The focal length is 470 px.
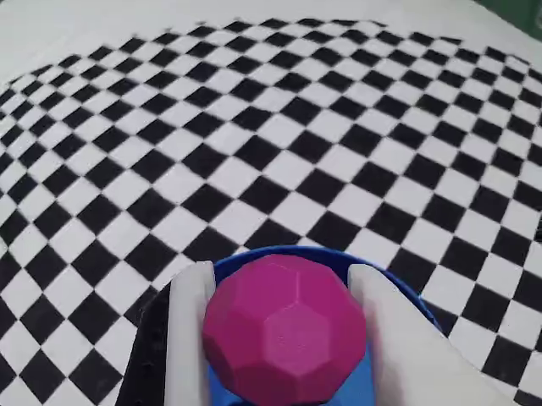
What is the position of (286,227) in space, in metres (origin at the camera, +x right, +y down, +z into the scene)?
(-0.008, 0.013, 0.213)

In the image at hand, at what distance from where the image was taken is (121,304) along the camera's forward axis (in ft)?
0.596

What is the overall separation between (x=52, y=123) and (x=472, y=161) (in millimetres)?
263

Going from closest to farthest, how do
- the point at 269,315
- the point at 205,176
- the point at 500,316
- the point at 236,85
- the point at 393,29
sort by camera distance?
the point at 269,315 < the point at 500,316 < the point at 205,176 < the point at 236,85 < the point at 393,29

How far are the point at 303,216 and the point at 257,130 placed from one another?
0.213 feet

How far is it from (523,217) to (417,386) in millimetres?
179

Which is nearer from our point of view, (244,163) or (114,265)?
(114,265)

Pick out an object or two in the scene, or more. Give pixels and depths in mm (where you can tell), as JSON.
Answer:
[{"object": "box", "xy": [280, 254]}, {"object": "faceted pink ball", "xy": [284, 329], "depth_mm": 77}]

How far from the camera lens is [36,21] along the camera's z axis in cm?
37.8

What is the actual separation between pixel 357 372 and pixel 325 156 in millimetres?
118

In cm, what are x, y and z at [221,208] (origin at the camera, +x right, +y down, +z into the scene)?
(-4.0, 0.4, 21.9)

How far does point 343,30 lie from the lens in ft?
1.099

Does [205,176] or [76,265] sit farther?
[205,176]

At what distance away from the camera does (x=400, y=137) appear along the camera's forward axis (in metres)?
0.255

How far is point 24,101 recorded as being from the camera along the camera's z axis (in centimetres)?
28.0

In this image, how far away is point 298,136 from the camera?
253 mm

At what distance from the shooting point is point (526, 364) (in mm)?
165

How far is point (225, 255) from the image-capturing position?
0.661 feet
